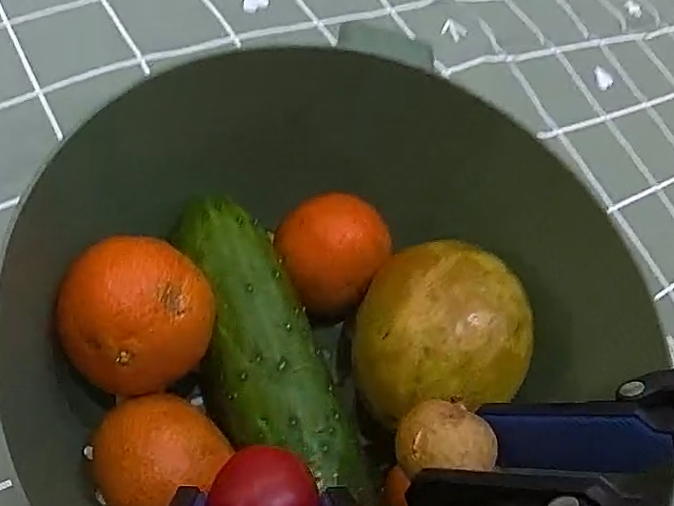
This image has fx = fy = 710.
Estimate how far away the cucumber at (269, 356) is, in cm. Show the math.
True span ≈ 3.7 cm
Edge pixels: (204, 385), (316, 336)
Apparent span = √((316 - 204)² + (385 - 336)²) = 122 px
Distance = focal length · true span / apparent span = 710 · 3.7 / 122 = 21.5 cm
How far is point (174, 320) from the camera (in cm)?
18.8
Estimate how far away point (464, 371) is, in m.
0.202
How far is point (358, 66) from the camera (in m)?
0.215
